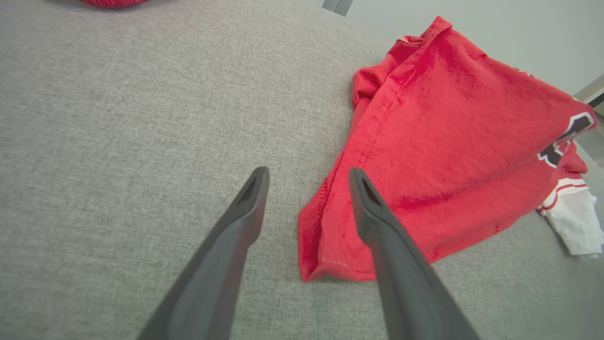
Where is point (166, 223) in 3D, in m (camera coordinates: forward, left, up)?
(0.113, 0.068, -0.031)

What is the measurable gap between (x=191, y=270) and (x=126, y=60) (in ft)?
0.536

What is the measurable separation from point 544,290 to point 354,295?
0.612ft

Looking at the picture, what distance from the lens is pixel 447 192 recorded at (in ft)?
0.522

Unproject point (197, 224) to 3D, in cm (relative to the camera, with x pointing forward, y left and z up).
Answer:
(11.8, 5.4, -3.3)

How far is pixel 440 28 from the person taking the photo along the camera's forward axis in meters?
0.216

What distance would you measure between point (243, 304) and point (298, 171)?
81mm

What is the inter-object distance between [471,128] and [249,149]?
16.7cm

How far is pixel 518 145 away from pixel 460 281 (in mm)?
107

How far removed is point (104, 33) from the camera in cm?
16.2

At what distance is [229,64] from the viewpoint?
0.186 metres

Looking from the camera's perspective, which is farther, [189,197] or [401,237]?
[189,197]

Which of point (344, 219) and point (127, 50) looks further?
point (127, 50)

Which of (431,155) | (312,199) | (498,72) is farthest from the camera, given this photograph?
(498,72)

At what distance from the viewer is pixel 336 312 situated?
0.123 meters

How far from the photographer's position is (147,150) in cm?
12.6

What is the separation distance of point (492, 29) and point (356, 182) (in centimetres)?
88.7

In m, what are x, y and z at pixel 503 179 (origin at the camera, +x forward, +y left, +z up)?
(0.172, -0.155, -0.015)

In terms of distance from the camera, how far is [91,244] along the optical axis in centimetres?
9.8

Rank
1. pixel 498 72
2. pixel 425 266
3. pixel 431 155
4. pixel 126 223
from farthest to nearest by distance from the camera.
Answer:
pixel 498 72, pixel 431 155, pixel 126 223, pixel 425 266

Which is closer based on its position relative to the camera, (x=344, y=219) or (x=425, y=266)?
(x=425, y=266)

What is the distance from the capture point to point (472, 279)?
0.161 m

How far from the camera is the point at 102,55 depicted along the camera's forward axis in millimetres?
150
